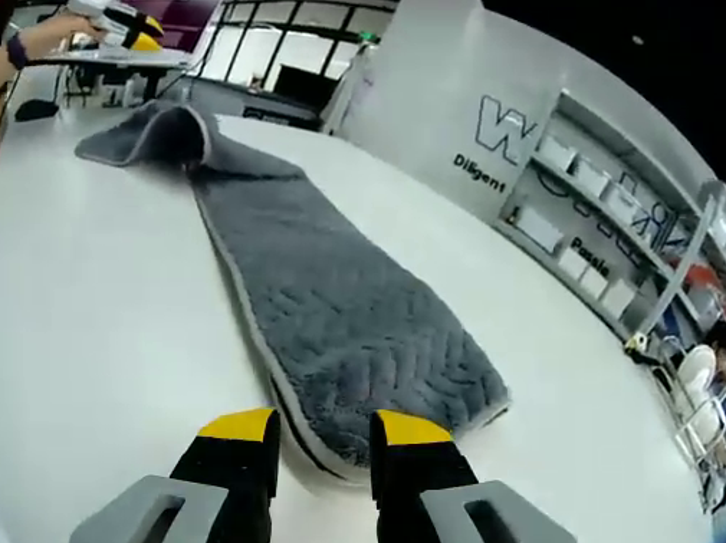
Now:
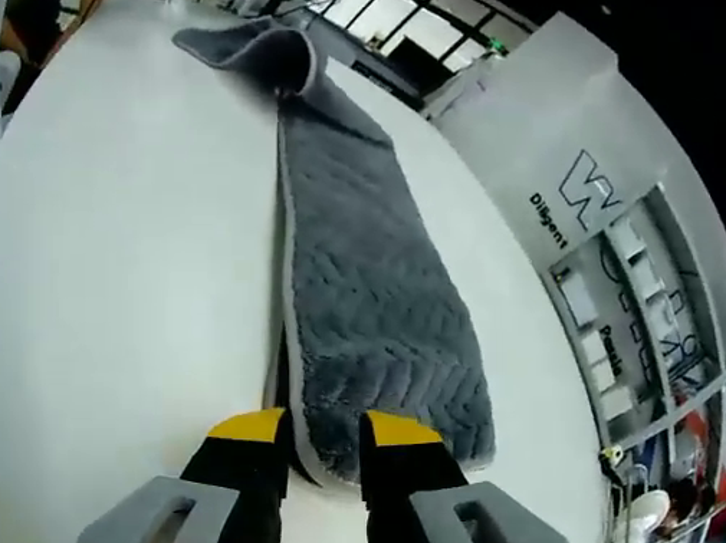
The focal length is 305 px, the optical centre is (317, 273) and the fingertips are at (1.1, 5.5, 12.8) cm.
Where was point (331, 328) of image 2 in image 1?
[306, 349]
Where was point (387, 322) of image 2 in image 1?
[355, 325]
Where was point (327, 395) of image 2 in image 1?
[323, 404]
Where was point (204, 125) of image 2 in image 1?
[131, 222]
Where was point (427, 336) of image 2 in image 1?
[398, 322]
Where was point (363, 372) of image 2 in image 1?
[348, 374]
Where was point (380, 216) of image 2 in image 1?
[316, 239]
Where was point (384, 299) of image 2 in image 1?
[346, 308]
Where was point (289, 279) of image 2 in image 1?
[254, 323]
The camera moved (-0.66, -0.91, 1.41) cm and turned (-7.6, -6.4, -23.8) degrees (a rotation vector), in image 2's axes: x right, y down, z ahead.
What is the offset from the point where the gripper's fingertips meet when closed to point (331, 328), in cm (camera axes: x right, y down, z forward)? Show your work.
Match in image 1: (306, 349)
Lens distortion: too large to triangulate
Estimated depth ≈ 15.0 cm
Right of the camera = (x - centre x) · depth / focal length = (331 - 317) · 15.0 / 305 = 0.7 cm
Down from the camera = (y - centre y) · depth / focal length = (328 - 273) · 15.0 / 305 = 2.7 cm
Offset = (right, down, depth) - fingertips = (0.7, 2.7, 15.0) - (1.1, 5.5, 12.8) = (-0.4, -2.8, 2.2) cm
If I closed now, would that point be between the fingertips? no
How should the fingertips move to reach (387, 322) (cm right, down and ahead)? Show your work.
Match in image 1: (355, 325)
Lens distortion: small
Corrected for the turn = (355, 325) rotated by (7.6, 6.4, 23.8) degrees = (372, 303)
Disparity in y = 303 - 322 = -19 px
Pixels from centre = 303 - 273 = 30 px
Depth = (focal length · move down - pixels from centre · move ahead) / disparity = (305 · (-0.91) - 30 · 1.41) / (-19) = (-277.55 - 42.3) / (-19) = -319.85 / (-19) = 16.8 cm
Right of the camera ≈ 4.0 cm
Down from the camera ≈ 2.8 cm
Offset = (right, down, depth) - fingertips = (4.0, 2.8, 16.8) - (1.1, 5.5, 12.8) = (2.9, -2.7, 4.0) cm
If I closed now, would that point be between the fingertips? no
